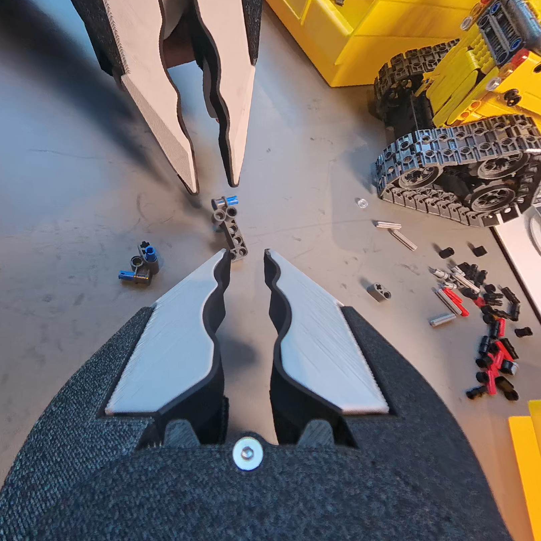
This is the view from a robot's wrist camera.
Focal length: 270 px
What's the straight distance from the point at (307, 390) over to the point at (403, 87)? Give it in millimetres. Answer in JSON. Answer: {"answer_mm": 329}
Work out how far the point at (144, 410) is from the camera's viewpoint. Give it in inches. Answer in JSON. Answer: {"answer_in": 2.4}
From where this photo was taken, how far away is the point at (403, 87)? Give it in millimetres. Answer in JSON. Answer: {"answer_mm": 287}
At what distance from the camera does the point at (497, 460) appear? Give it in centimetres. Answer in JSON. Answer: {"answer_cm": 18.1}
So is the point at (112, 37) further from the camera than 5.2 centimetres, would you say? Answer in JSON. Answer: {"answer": true}
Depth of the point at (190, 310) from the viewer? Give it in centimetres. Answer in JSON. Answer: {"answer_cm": 9.0}
